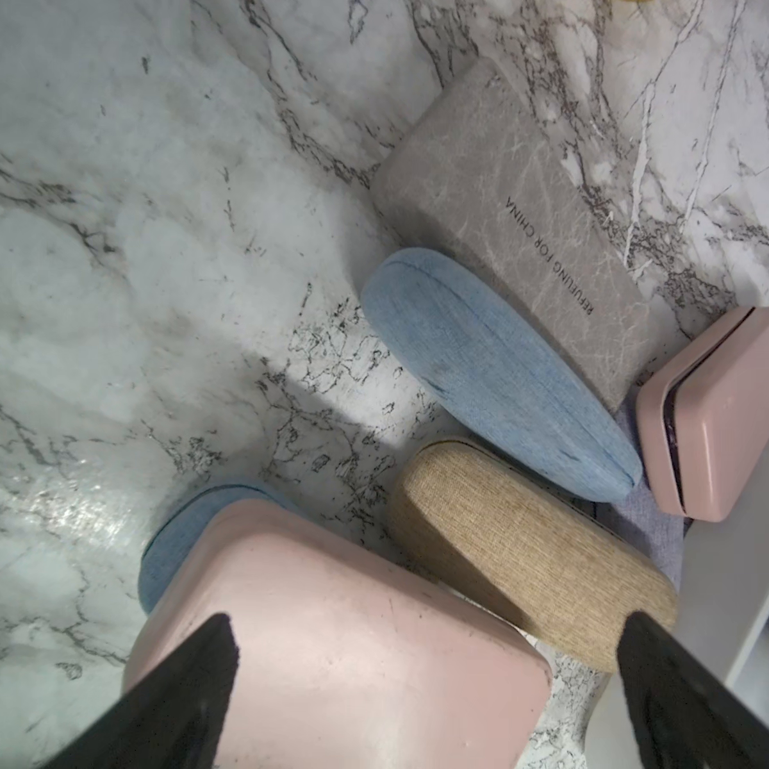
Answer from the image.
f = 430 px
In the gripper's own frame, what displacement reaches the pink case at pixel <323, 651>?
3.1 cm left, 4.7 cm down and 2.7 cm forward
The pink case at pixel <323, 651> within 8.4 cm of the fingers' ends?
yep
